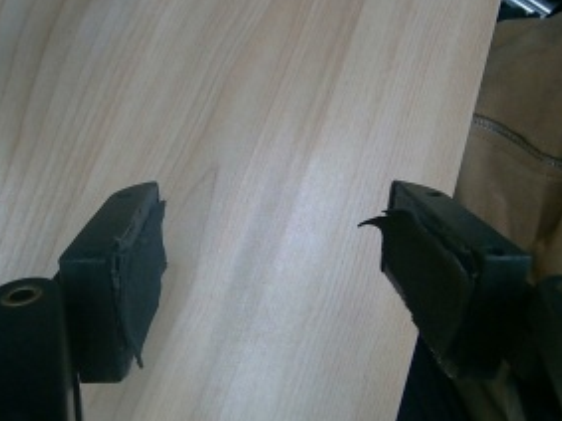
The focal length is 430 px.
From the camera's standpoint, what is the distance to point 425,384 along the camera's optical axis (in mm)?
286

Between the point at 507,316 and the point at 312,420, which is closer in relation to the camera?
the point at 507,316

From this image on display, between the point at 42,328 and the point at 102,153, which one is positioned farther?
the point at 102,153

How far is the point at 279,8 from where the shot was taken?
228 mm

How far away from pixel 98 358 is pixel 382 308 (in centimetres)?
16.6

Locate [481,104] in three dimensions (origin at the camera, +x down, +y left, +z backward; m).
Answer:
(-0.064, -0.120, -0.270)

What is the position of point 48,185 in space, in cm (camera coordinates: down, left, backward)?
(-1.1, 9.9, -17.6)

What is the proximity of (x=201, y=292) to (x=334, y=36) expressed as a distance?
152mm

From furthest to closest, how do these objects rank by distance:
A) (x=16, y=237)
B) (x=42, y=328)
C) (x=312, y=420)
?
1. (x=312, y=420)
2. (x=16, y=237)
3. (x=42, y=328)

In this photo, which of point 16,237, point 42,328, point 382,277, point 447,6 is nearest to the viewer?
point 42,328

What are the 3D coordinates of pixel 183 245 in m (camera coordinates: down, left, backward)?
(0.016, 0.044, -0.190)

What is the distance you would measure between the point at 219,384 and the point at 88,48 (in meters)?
0.16

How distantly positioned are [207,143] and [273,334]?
0.09m

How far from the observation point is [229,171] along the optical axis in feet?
0.67

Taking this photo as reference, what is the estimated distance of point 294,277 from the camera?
0.674 ft

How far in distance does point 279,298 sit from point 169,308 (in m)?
0.05

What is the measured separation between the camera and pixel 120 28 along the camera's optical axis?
7.79 inches

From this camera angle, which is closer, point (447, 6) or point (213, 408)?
point (213, 408)

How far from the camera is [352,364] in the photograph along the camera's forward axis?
20.7 cm

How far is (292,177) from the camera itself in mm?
214

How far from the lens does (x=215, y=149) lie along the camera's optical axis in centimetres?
20.3

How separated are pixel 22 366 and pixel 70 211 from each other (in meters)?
0.13

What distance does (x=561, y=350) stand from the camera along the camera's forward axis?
6.4cm
